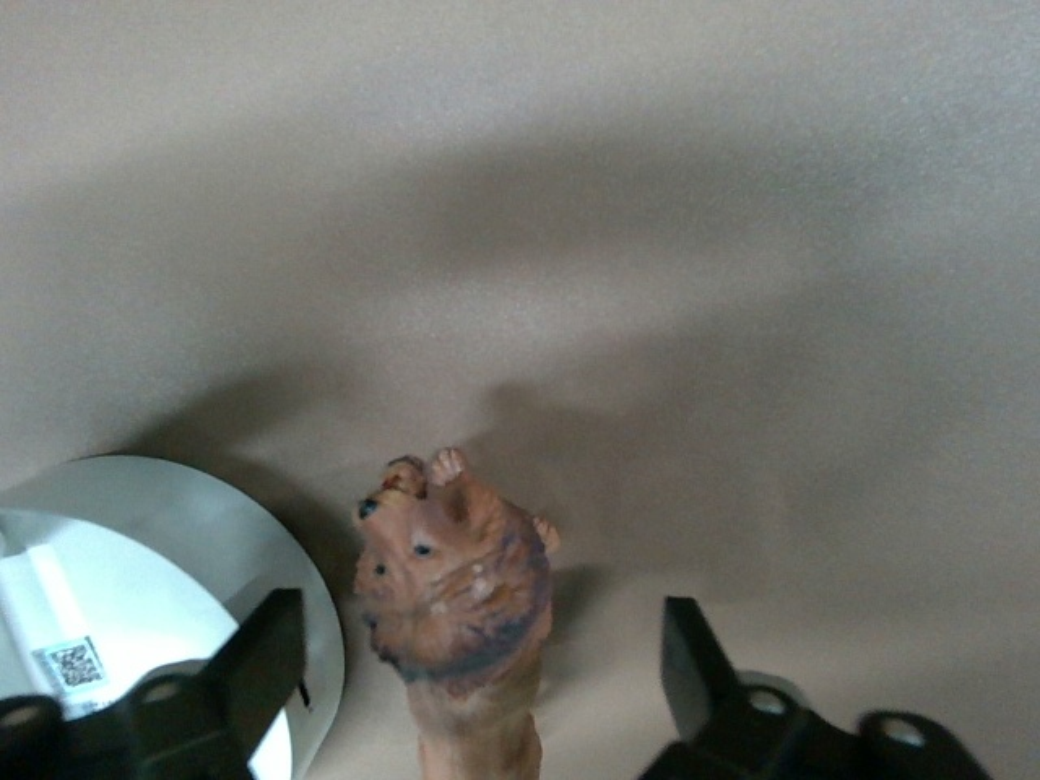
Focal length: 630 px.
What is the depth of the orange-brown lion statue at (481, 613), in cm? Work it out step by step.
Physical span ≈ 3.4 cm
Endpoints: (359, 613), (551, 613)
Span in pixels = 551 - 359 = 192 px
Distance = focal length × physical span / span in pixels = 630 × 3.4 / 192 = 11.2 cm
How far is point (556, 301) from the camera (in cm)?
15.7
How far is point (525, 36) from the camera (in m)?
0.14
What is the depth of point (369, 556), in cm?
10.8
